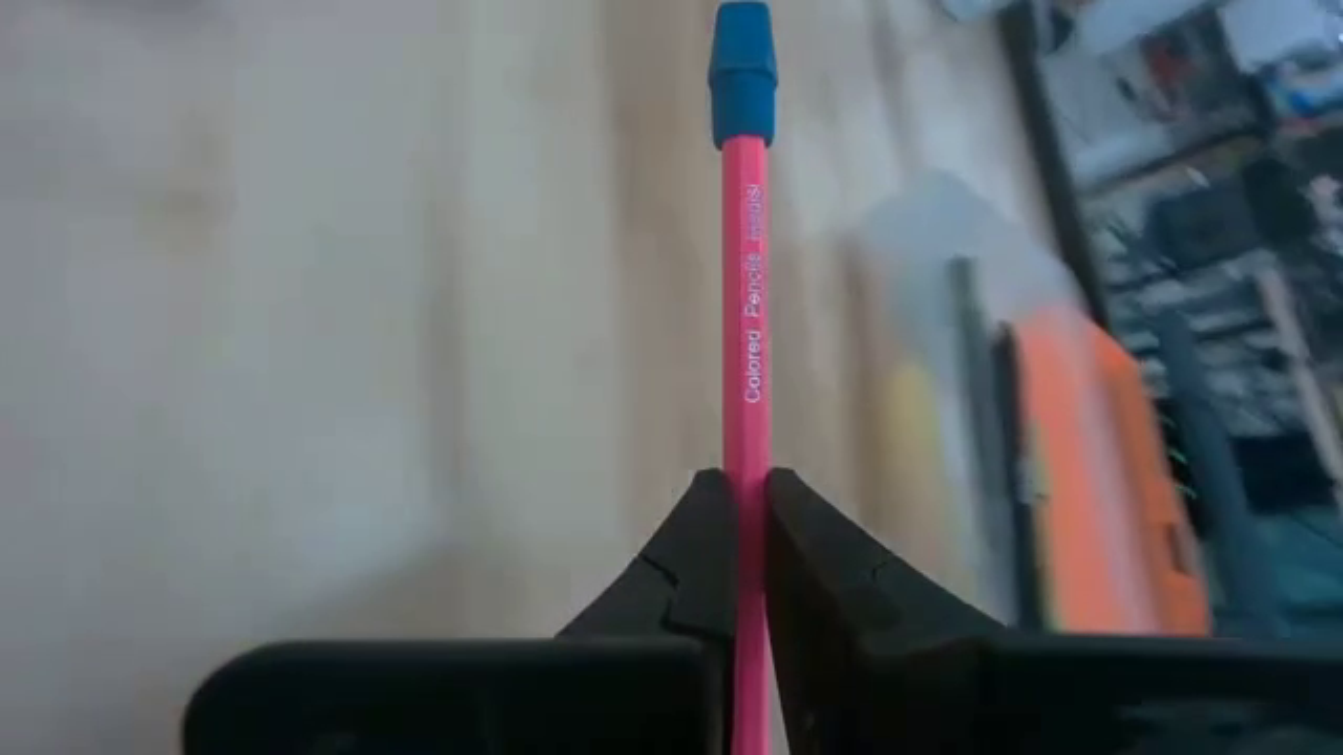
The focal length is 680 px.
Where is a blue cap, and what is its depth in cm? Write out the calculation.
Location: (743, 42)
Endpoints: (708, 74), (777, 74)
Apparent size = 777 − 708 = 69 px
True size ≈ 1.1 cm
Distance = focal length × true size / apparent size = 680 × 1.1 / 69 = 10.8 cm
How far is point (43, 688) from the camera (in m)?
0.09
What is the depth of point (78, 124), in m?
0.10
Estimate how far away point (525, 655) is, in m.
0.04
